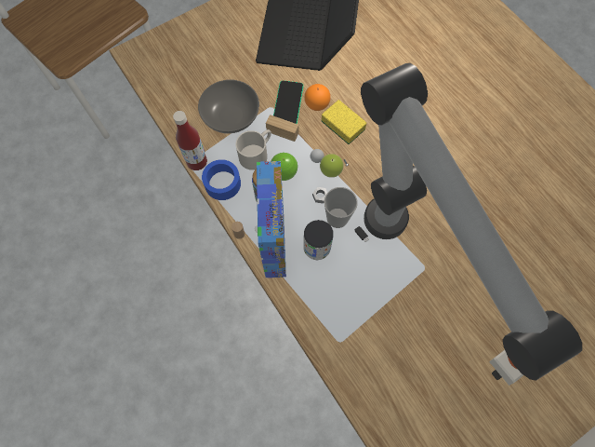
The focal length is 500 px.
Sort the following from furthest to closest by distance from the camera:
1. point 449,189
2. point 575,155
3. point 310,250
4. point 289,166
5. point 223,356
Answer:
point 223,356, point 575,155, point 289,166, point 310,250, point 449,189

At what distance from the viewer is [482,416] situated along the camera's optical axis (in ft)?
3.922

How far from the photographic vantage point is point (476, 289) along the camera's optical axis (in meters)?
1.308

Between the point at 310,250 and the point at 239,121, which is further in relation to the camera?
the point at 239,121

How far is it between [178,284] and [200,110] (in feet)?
2.820

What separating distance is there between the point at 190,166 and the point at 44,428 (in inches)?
47.25

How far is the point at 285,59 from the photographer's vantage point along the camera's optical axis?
61.43 inches

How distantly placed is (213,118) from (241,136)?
148 millimetres

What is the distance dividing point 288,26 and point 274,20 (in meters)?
0.050

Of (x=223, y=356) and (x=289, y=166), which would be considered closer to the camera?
(x=289, y=166)

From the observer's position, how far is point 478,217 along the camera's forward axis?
926 millimetres

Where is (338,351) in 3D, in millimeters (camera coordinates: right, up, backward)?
(103, -318, -1250)

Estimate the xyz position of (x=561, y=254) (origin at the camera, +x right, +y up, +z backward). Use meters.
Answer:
(0.705, -0.083, -1.343)

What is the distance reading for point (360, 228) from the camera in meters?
1.358

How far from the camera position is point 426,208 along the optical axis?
1.391 m

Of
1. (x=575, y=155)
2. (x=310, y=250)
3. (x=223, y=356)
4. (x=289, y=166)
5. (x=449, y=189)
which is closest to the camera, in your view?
(x=449, y=189)

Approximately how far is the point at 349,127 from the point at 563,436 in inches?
37.33

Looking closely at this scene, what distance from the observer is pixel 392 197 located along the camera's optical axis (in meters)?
1.148

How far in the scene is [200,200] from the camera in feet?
7.185

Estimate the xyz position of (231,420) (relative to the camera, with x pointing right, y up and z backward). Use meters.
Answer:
(-0.247, -0.731, -1.866)

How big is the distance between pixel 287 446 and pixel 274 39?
1417 millimetres

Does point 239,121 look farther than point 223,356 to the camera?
No

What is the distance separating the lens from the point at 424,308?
4.230ft
